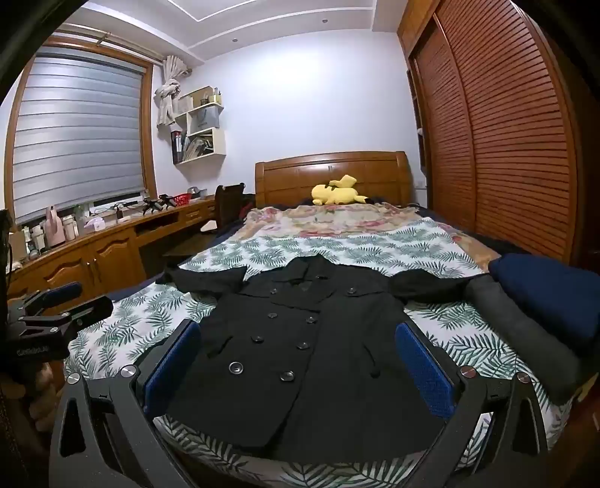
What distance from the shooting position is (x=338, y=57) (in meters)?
1.616

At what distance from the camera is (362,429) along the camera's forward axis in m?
0.211

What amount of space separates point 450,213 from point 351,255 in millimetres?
908

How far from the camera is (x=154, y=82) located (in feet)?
4.522

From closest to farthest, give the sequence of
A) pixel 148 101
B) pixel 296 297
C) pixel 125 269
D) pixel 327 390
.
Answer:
pixel 327 390, pixel 296 297, pixel 125 269, pixel 148 101

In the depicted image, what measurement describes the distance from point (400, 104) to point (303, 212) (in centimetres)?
139.6

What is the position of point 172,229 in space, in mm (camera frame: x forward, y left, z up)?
(1511, 942, 190)

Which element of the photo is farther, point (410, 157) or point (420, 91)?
point (410, 157)

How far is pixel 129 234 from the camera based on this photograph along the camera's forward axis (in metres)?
1.110

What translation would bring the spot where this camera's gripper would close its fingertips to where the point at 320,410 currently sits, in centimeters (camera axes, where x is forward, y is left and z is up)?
(11.9, -2.3, -16.0)

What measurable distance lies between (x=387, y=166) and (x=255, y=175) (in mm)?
1210

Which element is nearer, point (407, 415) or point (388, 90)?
point (407, 415)

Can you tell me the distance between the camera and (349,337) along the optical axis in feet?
1.340

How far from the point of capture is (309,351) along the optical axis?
38.3cm

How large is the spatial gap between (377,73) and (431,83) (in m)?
0.764

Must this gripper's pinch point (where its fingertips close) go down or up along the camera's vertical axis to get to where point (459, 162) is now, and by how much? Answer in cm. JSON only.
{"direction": "up", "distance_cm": 56.3}

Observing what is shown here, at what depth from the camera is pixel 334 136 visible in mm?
1898

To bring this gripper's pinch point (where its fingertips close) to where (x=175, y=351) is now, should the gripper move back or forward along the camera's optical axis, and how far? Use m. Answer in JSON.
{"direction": "back", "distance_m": 0.044}

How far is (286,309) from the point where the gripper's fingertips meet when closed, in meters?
0.418

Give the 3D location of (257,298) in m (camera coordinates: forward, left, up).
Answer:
(0.591, 0.115, -0.112)

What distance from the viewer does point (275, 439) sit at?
0.209m

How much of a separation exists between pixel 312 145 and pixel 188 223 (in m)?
1.277

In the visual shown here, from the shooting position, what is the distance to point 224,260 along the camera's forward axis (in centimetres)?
93.0

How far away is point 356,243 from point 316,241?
0.197 metres

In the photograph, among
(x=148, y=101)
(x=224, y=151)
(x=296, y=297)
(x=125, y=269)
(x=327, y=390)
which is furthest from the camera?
(x=224, y=151)

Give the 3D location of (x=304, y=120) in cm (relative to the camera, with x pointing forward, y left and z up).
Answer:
(188.8, -2.7, 123.8)

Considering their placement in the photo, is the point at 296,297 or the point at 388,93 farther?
the point at 388,93
